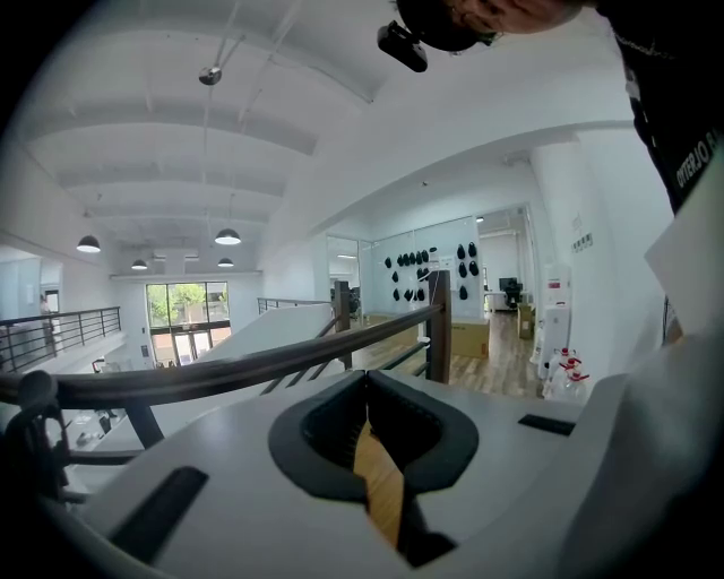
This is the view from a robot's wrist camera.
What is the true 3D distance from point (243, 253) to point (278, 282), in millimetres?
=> 2176 mm.
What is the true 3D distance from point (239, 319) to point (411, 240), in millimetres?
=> 6225 mm.
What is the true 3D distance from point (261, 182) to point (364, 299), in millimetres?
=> 3642 mm.
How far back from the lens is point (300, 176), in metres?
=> 2.887 m.
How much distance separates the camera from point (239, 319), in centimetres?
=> 534.8 cm.
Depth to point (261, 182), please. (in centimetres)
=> 313.2 cm.
